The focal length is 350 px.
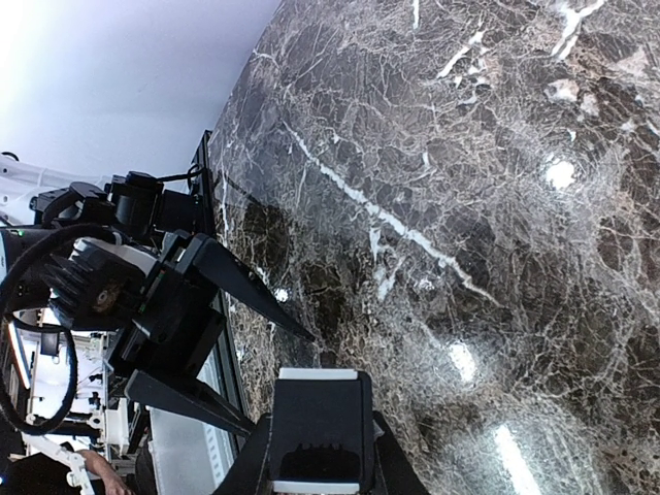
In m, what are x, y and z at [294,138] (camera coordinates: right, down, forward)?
(-0.024, -0.101, 0.314)

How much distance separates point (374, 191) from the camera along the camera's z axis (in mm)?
213

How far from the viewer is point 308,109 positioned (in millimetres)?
304

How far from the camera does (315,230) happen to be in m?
0.259

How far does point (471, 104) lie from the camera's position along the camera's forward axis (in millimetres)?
160

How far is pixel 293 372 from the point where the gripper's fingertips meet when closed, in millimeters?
28

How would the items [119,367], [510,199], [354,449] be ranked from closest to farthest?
[354,449]
[510,199]
[119,367]

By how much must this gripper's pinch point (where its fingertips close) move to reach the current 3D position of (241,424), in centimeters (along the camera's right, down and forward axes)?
(-4.3, 4.4, 8.0)

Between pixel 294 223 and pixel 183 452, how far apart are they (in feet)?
1.340

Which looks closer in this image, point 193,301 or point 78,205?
point 193,301

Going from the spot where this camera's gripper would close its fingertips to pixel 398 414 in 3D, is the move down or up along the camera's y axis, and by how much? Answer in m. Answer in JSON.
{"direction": "down", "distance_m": 0.033}

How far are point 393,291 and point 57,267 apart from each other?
166 millimetres

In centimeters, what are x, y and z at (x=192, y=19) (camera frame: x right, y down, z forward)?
(-20.8, -37.3, 46.6)

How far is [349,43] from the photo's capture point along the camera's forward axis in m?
0.269

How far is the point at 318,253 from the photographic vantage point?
25.0 cm

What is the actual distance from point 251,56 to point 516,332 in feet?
1.783

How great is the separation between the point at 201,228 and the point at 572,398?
0.470 m

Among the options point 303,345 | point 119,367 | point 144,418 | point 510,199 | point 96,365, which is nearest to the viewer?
point 510,199

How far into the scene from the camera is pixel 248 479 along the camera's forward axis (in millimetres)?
62

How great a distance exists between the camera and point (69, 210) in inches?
9.89

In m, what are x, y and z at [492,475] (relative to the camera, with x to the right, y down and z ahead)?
(0.072, 0.096, 0.115)

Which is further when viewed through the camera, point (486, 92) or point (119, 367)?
point (119, 367)

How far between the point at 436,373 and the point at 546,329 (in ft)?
0.187

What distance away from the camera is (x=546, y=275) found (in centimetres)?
11.9

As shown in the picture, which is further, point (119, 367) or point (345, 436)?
point (119, 367)

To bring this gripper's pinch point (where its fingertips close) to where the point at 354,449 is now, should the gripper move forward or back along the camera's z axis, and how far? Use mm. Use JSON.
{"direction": "back", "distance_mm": 26}

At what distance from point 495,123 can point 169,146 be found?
626 millimetres
